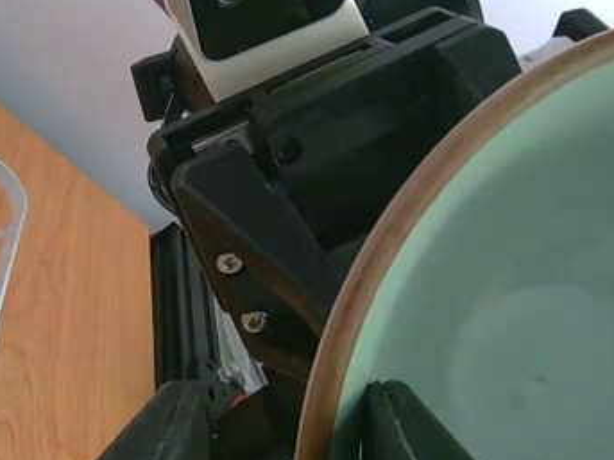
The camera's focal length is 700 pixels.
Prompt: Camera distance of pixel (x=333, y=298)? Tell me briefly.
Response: 0.147 metres or so.

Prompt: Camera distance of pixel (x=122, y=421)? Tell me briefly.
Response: 0.521 metres or so.

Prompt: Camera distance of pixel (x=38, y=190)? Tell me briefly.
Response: 0.617 metres or so.

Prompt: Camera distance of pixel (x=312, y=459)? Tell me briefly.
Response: 0.090 metres or so.

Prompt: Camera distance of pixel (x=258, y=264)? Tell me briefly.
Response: 0.158 metres or so.

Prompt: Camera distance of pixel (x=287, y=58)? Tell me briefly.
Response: 0.190 metres or so.

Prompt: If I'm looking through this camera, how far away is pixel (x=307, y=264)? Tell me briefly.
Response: The camera is 0.153 metres from pixel (x=307, y=264).

